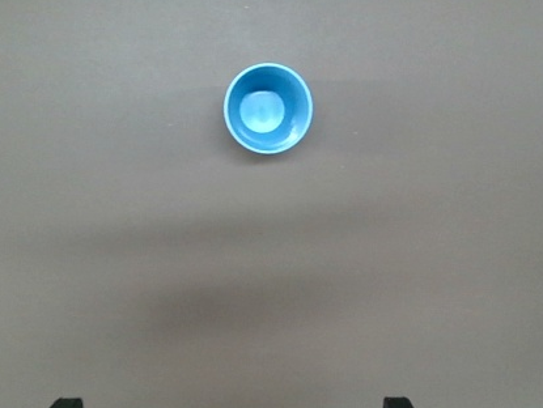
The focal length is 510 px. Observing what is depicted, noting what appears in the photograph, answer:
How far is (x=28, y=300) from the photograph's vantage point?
56.8 centimetres

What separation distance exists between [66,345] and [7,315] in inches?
2.91

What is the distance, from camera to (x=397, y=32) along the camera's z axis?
55.1 cm

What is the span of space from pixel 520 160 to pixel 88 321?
1.747 feet

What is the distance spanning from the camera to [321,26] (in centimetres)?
54.4

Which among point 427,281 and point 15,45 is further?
point 427,281

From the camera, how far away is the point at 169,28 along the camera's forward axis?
0.53 metres

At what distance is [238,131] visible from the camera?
0.53m

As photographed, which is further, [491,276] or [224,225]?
[491,276]

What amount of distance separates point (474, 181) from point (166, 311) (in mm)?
387

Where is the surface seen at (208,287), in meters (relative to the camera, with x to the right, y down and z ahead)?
(-0.072, 0.096, 0.583)

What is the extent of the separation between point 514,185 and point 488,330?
0.596ft

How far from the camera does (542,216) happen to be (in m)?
0.60

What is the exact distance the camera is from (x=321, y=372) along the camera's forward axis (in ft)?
2.01

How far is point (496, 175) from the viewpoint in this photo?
0.59 metres

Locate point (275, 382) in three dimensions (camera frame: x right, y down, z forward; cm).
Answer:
(0.5, 21.8, 61.1)

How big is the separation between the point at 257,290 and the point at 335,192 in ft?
0.48

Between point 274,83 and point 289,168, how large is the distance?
9.6cm

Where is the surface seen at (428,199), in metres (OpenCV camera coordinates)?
(0.181, -0.005, 0.587)

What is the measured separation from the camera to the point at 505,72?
1.867 feet
